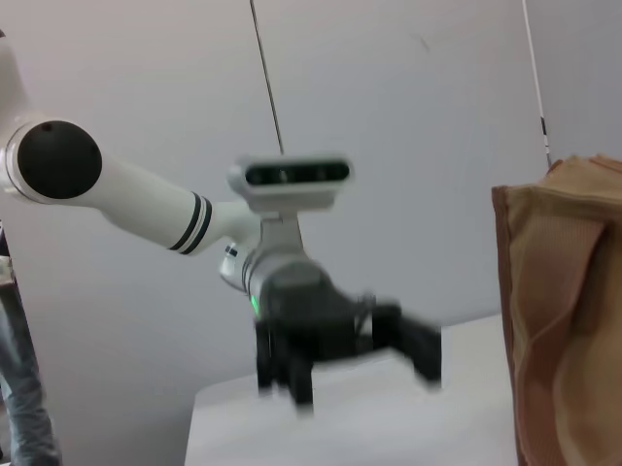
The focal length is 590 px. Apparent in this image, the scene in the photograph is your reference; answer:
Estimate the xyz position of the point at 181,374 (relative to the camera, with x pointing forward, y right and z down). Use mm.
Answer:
(861, -199, 204)

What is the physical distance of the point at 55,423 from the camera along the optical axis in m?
0.845

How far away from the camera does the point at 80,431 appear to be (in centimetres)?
84.9

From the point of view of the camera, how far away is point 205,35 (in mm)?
829

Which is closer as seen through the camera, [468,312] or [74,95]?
[74,95]

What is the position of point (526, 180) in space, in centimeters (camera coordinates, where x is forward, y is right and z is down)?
(90.9, 32.0, -8.3)

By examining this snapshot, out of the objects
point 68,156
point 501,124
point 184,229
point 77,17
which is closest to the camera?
point 68,156

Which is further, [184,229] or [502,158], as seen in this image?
[502,158]

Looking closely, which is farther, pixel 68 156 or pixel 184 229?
pixel 184 229

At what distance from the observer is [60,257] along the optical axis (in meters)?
0.829

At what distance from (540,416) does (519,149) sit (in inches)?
24.45

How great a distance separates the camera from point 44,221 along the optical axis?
0.822m

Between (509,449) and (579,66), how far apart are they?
55.5 centimetres

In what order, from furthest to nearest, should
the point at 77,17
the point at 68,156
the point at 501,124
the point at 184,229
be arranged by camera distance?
the point at 501,124, the point at 77,17, the point at 184,229, the point at 68,156

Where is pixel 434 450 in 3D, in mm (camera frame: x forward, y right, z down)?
(535, 106, 196)

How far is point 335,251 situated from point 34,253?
16.67 inches

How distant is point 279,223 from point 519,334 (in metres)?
0.219

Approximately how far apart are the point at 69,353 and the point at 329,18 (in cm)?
60.4

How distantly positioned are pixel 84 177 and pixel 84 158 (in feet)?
0.046

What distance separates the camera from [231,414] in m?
0.726

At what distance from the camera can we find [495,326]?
0.856 meters

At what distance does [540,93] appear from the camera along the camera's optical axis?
2.969 ft

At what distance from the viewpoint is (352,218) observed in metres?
0.879
